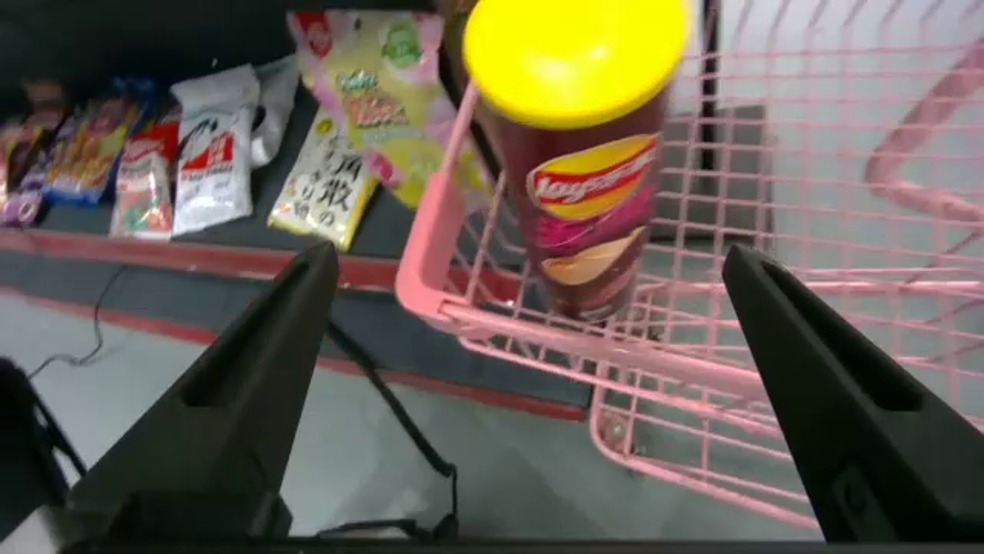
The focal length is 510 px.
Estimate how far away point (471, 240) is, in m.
0.514
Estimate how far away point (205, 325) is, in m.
1.167
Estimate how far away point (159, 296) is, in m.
1.262
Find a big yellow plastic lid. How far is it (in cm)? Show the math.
Position in the image: (572, 60)
Edge pixels: (466, 64), (675, 64)
Size in pixels = 675 - 466 = 209 px
Actual size ~ 6.4 cm
Distance = focal length * actual size / size in pixels = 510 * 6.4 / 209 = 15.6 cm
